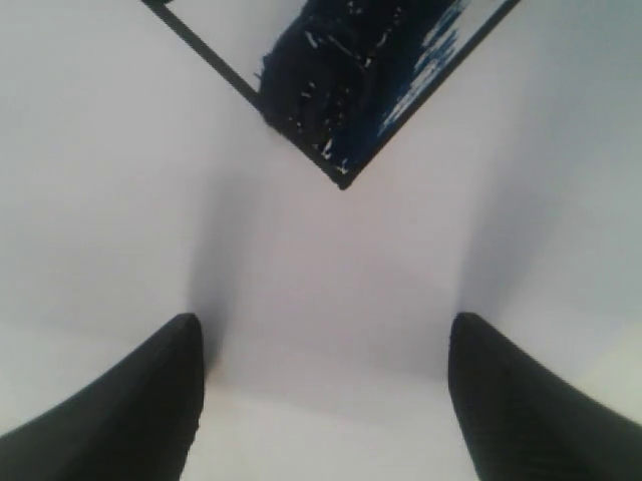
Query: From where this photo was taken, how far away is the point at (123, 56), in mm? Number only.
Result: 125
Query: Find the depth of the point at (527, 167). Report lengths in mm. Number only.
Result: 123
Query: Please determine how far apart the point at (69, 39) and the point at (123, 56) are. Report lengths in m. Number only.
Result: 0.014
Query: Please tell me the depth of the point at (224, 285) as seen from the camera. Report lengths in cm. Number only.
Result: 13.0
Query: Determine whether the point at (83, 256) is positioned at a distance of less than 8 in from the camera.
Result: yes
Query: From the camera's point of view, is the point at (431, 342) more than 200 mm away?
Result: no
